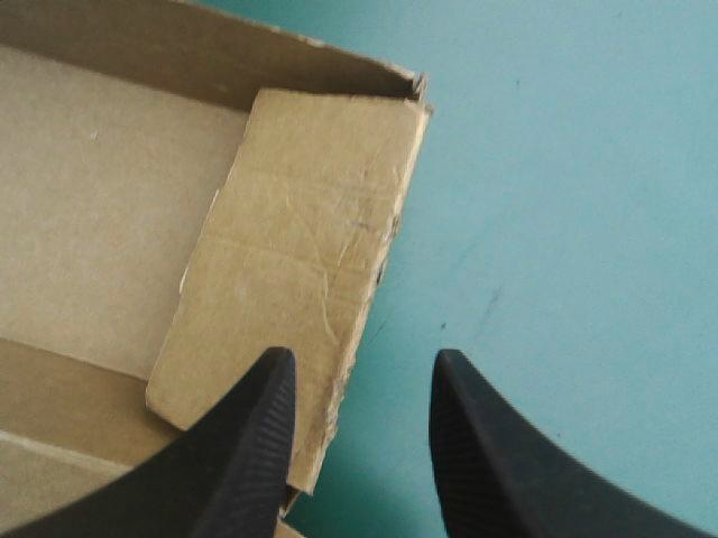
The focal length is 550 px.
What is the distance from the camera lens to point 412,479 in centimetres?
32.3

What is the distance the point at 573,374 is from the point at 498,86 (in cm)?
18.5

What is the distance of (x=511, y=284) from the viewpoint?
340mm

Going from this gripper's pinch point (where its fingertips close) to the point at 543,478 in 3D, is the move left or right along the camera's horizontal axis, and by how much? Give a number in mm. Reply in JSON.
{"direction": "right", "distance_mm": 23}

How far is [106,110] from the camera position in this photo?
1.132 feet

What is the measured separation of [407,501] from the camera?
0.322m

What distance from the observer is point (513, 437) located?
84 millimetres

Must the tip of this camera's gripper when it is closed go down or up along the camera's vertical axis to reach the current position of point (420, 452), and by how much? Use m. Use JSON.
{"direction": "down", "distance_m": 0.090}

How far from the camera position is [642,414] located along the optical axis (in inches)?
13.02

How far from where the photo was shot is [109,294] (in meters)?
0.331

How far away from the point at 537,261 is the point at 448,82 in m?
0.127

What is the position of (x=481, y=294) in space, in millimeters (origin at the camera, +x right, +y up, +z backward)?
(76, -31, -339)

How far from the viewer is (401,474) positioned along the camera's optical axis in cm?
32.3

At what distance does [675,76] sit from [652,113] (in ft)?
0.098

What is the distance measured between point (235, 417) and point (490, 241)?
10.87 inches

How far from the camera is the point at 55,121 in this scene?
1.128 feet

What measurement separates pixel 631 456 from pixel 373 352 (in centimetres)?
16.2

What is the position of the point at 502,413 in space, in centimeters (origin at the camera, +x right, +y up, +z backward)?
(2.4, -2.8, -9.2)

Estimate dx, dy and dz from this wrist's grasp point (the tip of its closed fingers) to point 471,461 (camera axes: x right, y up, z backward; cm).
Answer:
(1.7, -0.2, 3.4)

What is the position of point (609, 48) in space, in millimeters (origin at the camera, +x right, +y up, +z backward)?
(162, 125, -360)

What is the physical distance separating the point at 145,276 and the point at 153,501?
11.28 inches

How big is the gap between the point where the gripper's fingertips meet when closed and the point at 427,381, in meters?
0.219
